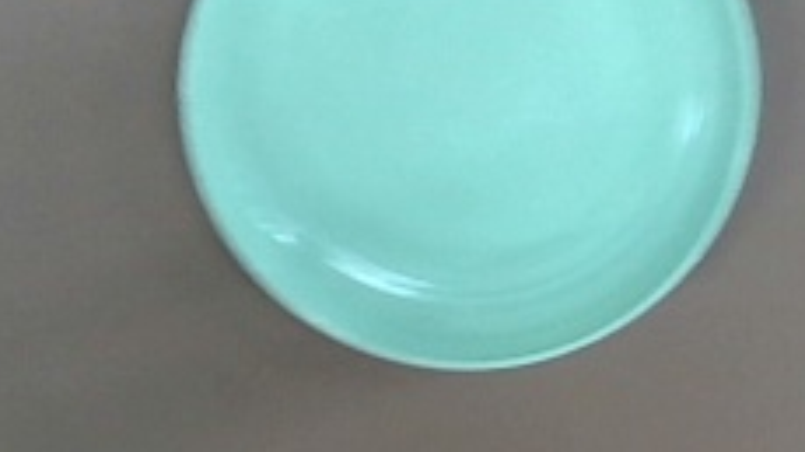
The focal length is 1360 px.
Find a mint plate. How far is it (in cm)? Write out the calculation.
Position in the image: (470, 85)
Edge pixels: (176, 89), (761, 89)
Size in pixels = 761 - 176 = 585 px
Actual size ≈ 20.1 cm
Depth = focal length · actual size / size in pixels = 1360 · 20.1 / 585 = 46.7 cm
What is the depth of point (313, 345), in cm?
51.9
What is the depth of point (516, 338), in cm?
50.5
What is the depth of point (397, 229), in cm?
50.2
